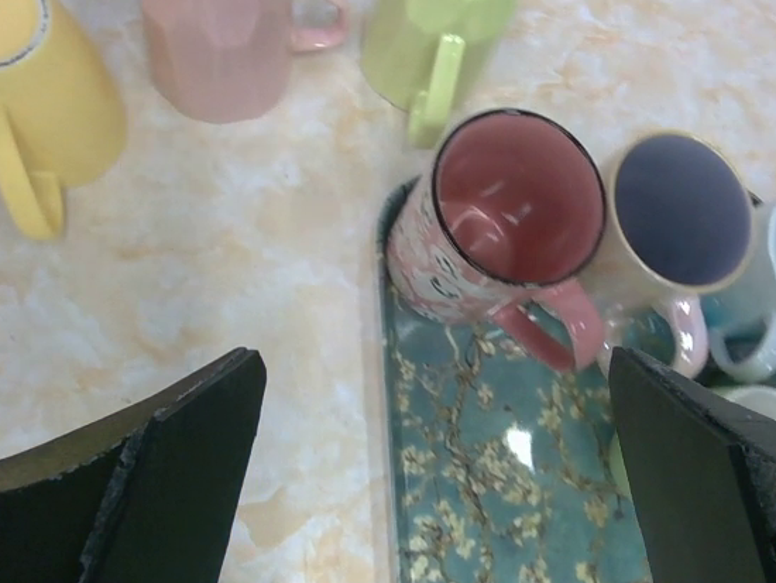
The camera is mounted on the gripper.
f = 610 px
> To keep clear of the upright pink mug near (505, 222), which way should the gripper head, right or left, from the camera's view?
left
> If the gripper swept sideways toward the upright pink mug near (505, 222), which of its sides, right or left, would the gripper reach last, as seen from the camera?
right
